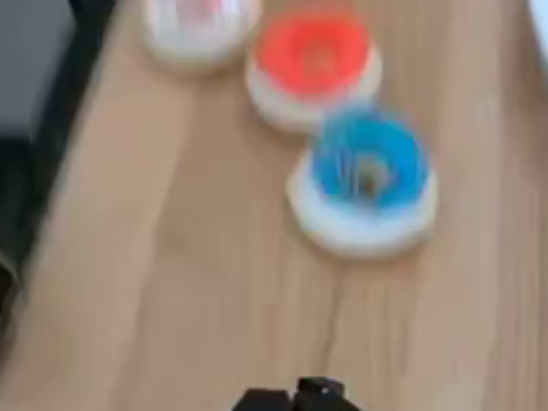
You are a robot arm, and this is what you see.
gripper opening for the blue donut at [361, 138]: 3.9 cm
